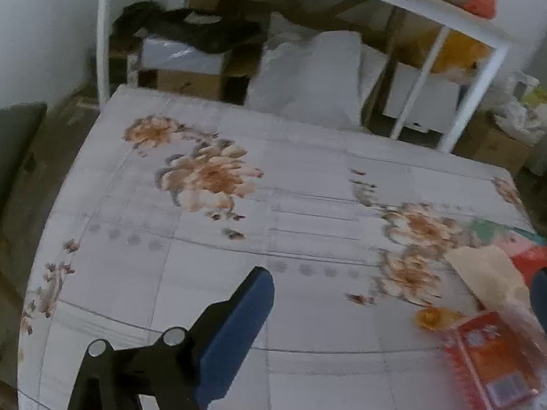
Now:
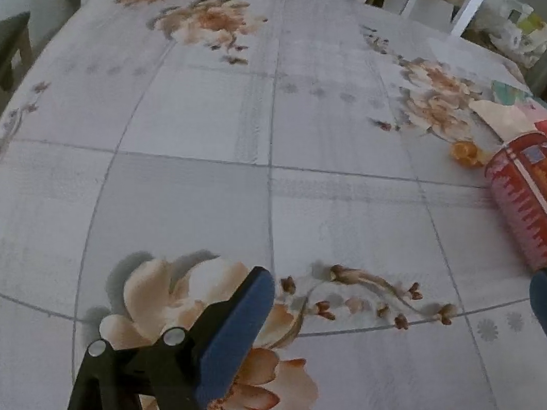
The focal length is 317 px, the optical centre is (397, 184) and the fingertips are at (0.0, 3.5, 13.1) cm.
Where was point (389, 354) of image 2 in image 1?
out of view
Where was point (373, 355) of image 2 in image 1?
out of view
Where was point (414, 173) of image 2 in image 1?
[381, 345]
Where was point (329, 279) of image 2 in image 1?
out of view
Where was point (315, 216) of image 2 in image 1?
[301, 388]
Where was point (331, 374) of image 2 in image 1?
out of view
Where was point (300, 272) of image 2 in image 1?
out of view
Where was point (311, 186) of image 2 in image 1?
[298, 364]
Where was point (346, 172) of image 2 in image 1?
[325, 351]
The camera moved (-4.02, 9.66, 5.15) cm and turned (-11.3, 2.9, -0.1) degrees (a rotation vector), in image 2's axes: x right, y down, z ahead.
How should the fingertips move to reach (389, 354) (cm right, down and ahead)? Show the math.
Match in image 1: out of view, so can't triangulate
Depth by eye ≈ 13.3 cm
Right of the camera ≈ -0.4 cm
Down from the camera ≈ 7.9 cm
From the fingertips = (right, down, depth) − fingertips = (-0.4, 7.9, 13.3) − (0.0, 3.5, 13.1) = (-0.4, 4.4, 0.2) cm
Is that point where the fingertips would close? no
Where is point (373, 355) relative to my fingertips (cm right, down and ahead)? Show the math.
Match in image 1: out of view, so can't triangulate
Depth by eye ≈ 13.0 cm
Right of the camera ≈ -1.1 cm
Down from the camera ≈ 7.8 cm
From the fingertips = (right, down, depth) − fingertips = (-1.1, 7.8, 13.0) − (0.0, 3.5, 13.1) = (-1.1, 4.3, -0.1) cm
Is that point where the fingertips would close? no
